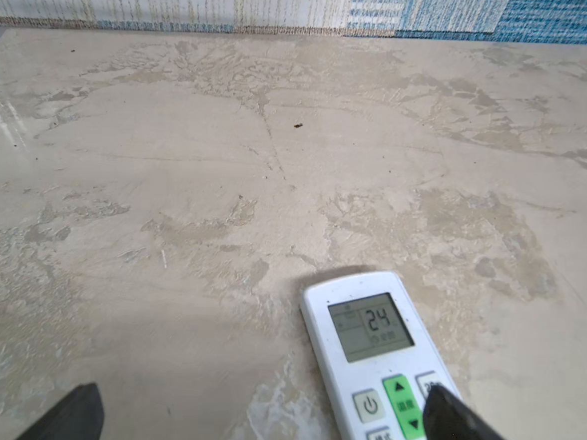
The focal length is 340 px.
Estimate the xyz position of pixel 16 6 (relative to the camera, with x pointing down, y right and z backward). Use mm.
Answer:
(-217, -299, -327)

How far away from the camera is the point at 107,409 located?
144 mm

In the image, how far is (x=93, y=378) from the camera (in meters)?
0.149

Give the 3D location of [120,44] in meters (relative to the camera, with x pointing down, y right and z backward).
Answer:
(-0.166, -0.176, -0.319)

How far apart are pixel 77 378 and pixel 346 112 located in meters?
0.263

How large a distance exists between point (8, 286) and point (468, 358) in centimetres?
24.6

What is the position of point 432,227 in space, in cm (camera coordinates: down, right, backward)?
(0.5, 9.1, -23.4)

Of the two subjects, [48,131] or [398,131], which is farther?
[398,131]

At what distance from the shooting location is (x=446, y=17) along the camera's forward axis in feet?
1.414

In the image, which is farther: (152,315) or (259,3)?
(259,3)

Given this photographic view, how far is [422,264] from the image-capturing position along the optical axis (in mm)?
216

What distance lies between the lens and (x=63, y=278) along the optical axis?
6.85 inches

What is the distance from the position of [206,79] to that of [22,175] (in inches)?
6.55

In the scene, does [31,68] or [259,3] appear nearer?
[31,68]

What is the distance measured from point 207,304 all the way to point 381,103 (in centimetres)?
23.3

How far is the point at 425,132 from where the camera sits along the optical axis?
296 millimetres

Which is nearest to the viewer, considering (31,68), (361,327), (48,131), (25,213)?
(361,327)

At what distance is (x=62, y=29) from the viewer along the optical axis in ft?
1.061

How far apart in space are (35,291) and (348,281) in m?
0.168

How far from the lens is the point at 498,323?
200 mm

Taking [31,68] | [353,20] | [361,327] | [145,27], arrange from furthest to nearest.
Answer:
[353,20]
[145,27]
[31,68]
[361,327]

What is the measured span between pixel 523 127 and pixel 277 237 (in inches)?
9.99

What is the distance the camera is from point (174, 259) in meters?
0.192
